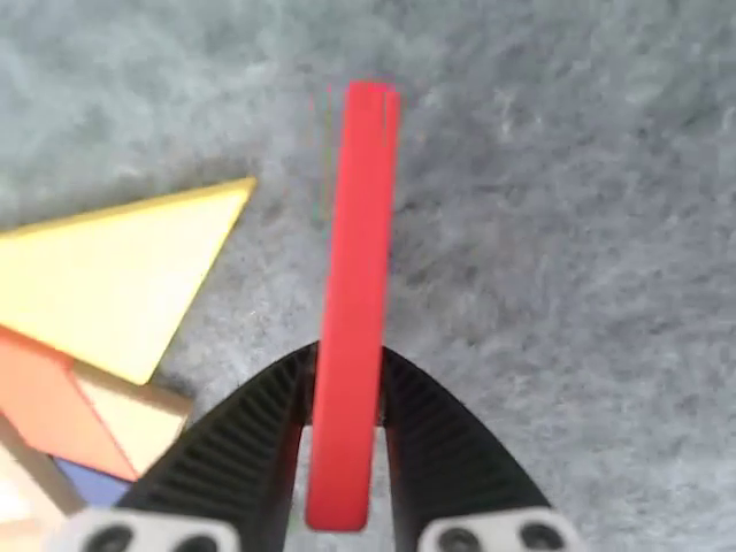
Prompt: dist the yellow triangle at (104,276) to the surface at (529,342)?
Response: 11 centimetres.

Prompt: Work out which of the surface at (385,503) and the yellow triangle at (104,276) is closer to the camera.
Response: The yellow triangle at (104,276).

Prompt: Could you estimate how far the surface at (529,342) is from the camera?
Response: 14 centimetres.

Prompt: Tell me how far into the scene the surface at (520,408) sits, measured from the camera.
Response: 15 centimetres.

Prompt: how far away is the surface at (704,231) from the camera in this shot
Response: 12 centimetres.

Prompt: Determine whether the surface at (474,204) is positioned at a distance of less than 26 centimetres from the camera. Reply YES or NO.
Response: YES.

